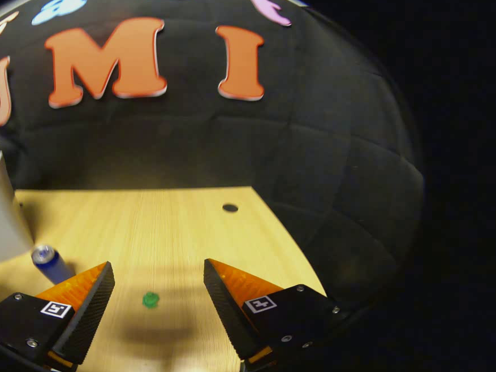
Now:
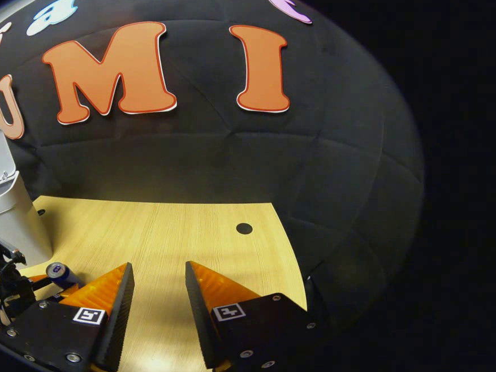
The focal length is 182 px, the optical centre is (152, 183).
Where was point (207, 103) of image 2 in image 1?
[191, 91]
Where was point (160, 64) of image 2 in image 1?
[155, 53]
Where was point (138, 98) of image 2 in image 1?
[132, 81]
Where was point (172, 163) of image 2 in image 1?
[158, 145]
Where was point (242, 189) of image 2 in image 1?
[220, 170]
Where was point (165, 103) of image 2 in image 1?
[156, 86]
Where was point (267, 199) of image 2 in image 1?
[247, 183]
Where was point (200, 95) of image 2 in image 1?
[185, 84]
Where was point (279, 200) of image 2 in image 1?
[257, 183]
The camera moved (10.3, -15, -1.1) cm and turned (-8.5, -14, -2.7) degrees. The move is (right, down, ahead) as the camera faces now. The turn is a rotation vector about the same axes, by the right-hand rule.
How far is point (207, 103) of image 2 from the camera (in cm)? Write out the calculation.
Match in image 1: (191, 91)
Lens distortion: too large to triangulate
Depth by eye: about 39.4 cm
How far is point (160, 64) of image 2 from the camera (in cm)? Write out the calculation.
Match in image 1: (155, 53)
Lens distortion: too large to triangulate
Depth by eye: about 34.4 cm
